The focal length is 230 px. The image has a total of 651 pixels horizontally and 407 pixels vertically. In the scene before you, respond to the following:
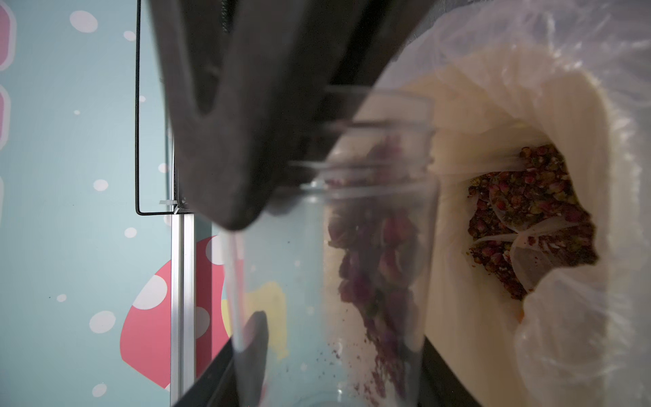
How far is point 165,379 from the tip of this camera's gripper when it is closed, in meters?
0.402

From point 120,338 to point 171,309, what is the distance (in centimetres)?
6.5

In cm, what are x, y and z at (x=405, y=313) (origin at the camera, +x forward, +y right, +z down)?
(6.4, 2.1, 3.1)

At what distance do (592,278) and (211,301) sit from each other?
17.14 inches

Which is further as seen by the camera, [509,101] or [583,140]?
[509,101]

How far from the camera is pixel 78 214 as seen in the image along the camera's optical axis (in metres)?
0.321

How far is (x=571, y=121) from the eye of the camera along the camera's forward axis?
8.3 cm

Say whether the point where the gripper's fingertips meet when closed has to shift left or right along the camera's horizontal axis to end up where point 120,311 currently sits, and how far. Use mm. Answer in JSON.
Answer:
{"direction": "left", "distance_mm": 302}

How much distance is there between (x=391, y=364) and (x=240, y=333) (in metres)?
0.041

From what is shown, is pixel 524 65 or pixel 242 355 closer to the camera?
pixel 242 355

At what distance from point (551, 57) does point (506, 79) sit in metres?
0.018

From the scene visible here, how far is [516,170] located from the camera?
0.865 ft

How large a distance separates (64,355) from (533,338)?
1.641 ft

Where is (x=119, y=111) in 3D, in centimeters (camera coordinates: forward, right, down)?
(35.3, -32.6, -12.5)

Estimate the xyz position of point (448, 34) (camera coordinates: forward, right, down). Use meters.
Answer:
(0.111, 0.058, -0.075)

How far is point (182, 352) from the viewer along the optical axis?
0.326 meters

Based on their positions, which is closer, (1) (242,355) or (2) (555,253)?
(1) (242,355)

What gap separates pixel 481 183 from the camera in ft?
1.040

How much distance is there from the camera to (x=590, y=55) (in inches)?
2.79

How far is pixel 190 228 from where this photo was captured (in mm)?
342

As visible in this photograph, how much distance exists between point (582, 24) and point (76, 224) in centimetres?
50.9

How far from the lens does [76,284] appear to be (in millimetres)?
312

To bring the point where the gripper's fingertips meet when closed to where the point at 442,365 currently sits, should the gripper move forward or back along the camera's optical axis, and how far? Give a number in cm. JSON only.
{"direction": "back", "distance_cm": 2.9}

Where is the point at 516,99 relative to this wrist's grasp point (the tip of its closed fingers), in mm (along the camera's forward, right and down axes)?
(6, 83, -91)

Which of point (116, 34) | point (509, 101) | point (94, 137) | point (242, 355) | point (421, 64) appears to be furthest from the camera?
point (116, 34)

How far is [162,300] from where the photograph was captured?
0.349 metres

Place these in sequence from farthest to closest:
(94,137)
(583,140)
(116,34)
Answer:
(116,34) → (94,137) → (583,140)
